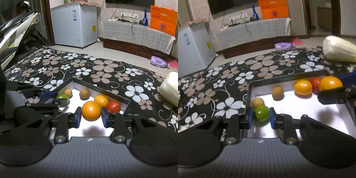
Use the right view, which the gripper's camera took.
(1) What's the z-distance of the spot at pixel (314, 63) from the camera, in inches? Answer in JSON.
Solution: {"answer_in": 12.0}
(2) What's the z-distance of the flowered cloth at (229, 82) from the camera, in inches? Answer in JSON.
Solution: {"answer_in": 11.8}
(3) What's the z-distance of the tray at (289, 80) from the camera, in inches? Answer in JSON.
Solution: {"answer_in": 8.4}
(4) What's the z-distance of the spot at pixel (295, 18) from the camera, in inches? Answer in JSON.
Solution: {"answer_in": 62.4}
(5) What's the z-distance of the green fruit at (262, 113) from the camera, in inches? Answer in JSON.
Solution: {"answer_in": 6.2}
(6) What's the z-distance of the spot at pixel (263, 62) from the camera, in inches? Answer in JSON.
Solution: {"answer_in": 14.0}
